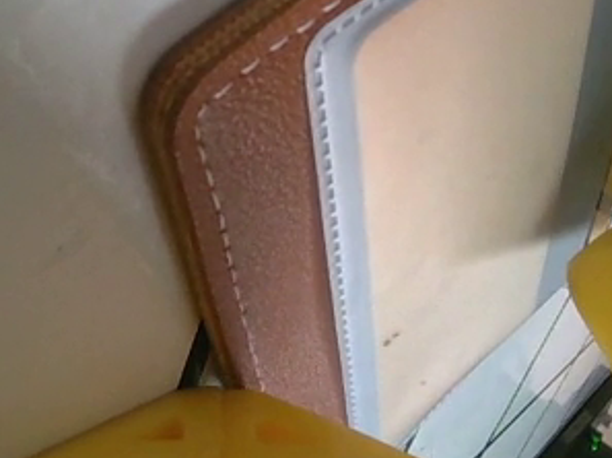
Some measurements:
Along the viewing direction, how far away is the surface at (549,188)?
Answer: 4.8 in
What's the z-distance of the surface at (530,285) from the camera?
Answer: 5.7 in
What's the range from the camera to the surface at (365,428)?
Answer: 4.9 in
What is the distance between the camera and the surface at (477,227)?
Answer: 4.3 in
Is it the surface at (446,9) or the surface at (363,388) that's closer to the camera?
Answer: the surface at (446,9)
Between the surface at (477,227) and the surface at (530,285), what's the distance?
Answer: 1.6 in
